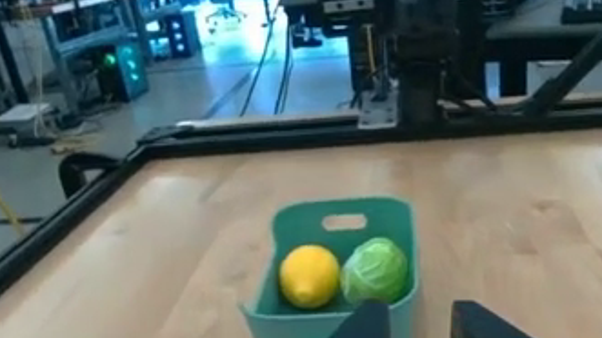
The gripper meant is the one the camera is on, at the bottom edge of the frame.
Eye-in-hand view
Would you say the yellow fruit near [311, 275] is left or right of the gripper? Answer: left
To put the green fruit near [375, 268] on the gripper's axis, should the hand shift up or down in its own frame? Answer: down
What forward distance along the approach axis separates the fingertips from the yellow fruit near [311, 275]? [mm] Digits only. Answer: 261
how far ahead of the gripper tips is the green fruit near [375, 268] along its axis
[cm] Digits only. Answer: 25
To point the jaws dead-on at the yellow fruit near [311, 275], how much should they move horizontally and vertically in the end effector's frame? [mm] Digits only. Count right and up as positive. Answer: [-50, -107]
